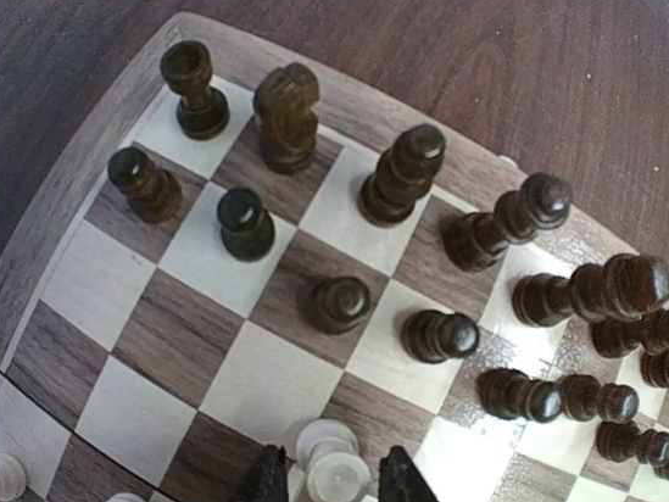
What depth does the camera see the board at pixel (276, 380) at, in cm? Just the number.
10.8

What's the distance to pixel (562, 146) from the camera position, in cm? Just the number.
16.2

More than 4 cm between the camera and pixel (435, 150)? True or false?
true

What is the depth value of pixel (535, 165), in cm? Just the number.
15.8

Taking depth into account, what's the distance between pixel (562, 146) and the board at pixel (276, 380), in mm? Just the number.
155

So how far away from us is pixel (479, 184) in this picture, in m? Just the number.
0.126

